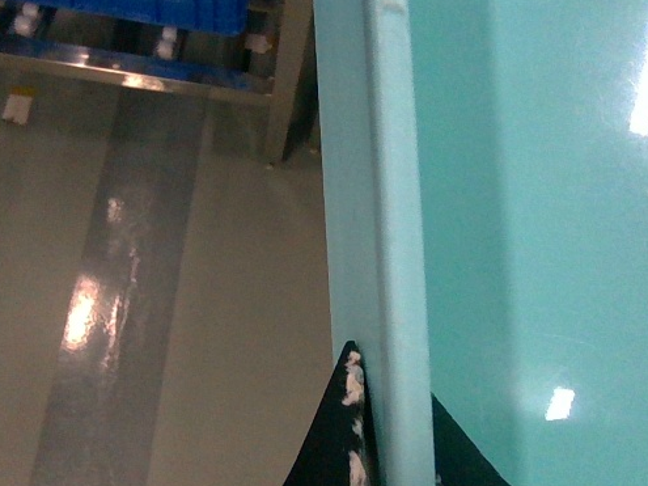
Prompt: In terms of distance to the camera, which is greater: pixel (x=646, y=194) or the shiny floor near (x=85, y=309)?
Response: The shiny floor near (x=85, y=309).

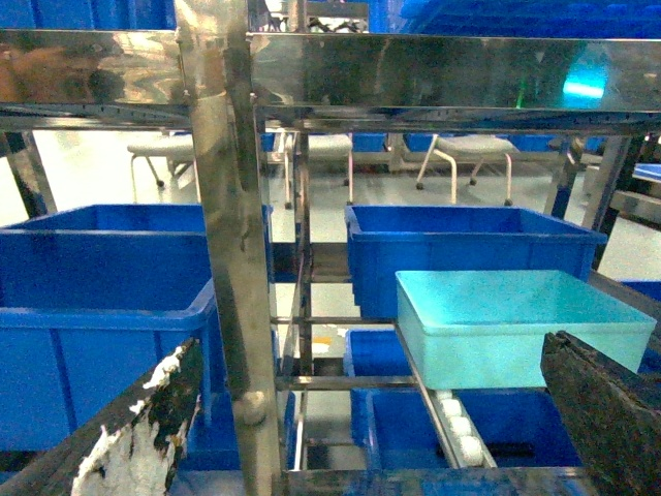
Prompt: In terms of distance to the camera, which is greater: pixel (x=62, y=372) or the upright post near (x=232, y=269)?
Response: Pixel (x=62, y=372).

